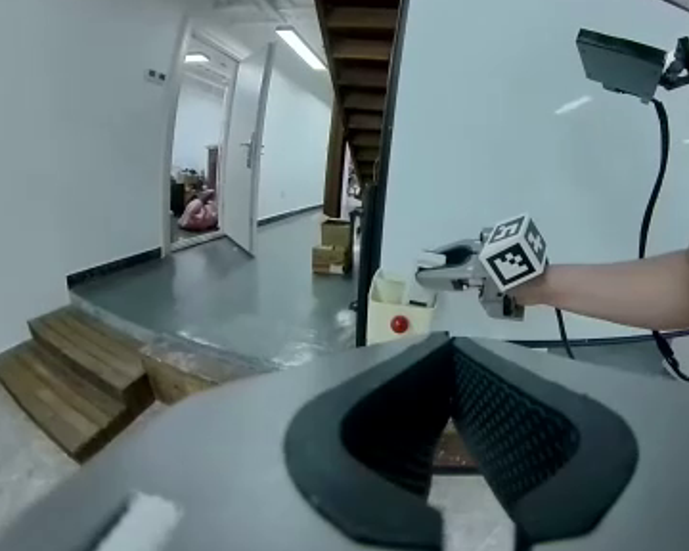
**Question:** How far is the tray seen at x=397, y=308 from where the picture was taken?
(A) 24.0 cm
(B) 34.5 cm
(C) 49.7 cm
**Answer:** (C) 49.7 cm

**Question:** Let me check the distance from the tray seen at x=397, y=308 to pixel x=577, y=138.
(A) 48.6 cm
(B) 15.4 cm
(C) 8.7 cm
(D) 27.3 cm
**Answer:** (A) 48.6 cm

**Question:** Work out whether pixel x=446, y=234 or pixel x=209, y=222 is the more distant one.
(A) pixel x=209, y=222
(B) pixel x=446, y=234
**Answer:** (A) pixel x=209, y=222

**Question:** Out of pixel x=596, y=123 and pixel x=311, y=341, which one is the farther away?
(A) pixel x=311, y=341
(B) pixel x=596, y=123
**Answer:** (A) pixel x=311, y=341

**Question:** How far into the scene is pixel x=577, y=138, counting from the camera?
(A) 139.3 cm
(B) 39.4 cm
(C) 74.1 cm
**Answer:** (B) 39.4 cm

